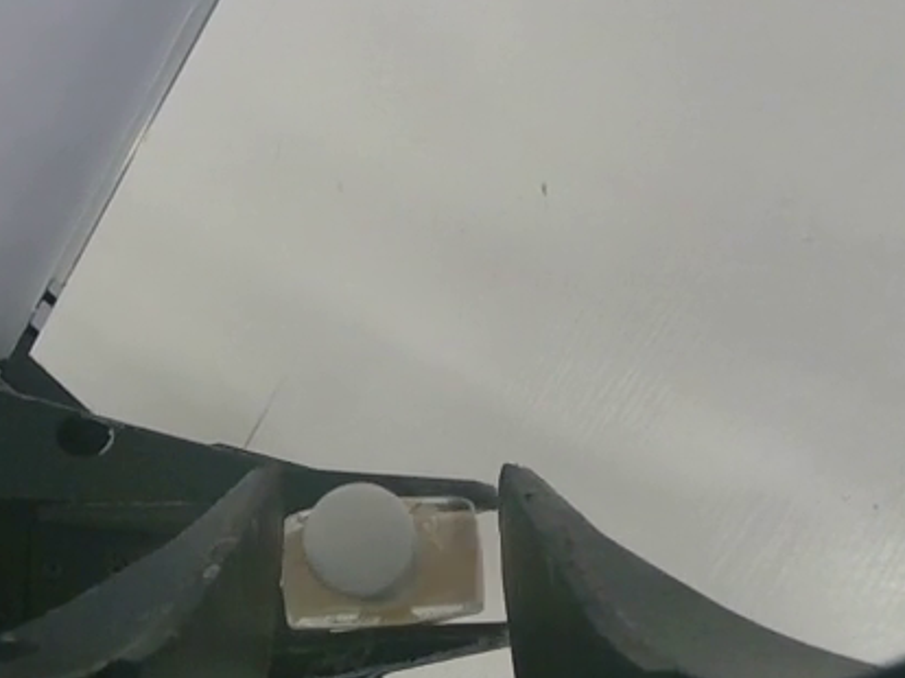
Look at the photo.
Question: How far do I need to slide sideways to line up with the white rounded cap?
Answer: It comes to 5 mm to the left.

